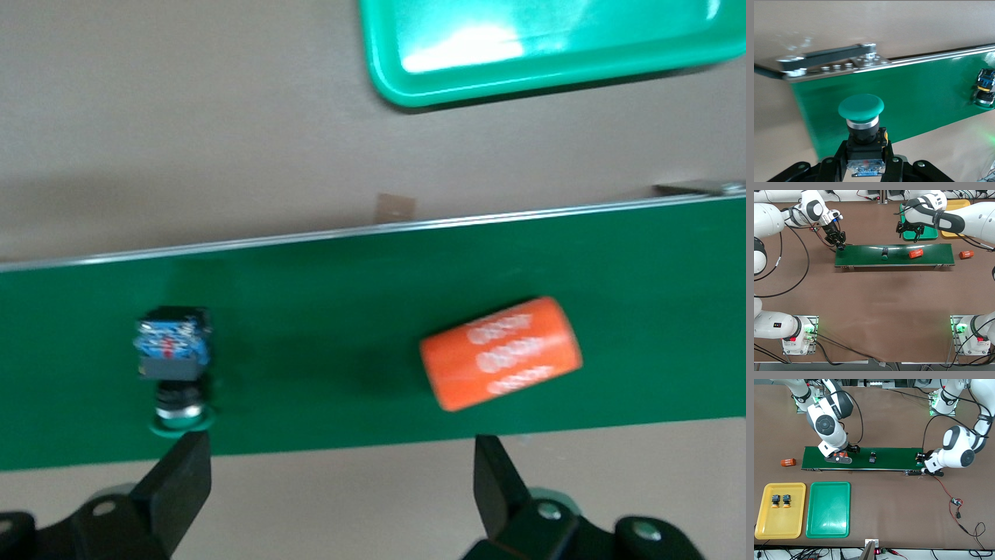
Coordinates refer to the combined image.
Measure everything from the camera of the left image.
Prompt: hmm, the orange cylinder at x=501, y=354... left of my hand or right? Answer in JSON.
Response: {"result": "right"}

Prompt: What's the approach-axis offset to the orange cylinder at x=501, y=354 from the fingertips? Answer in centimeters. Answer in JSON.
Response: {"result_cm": 9.3}

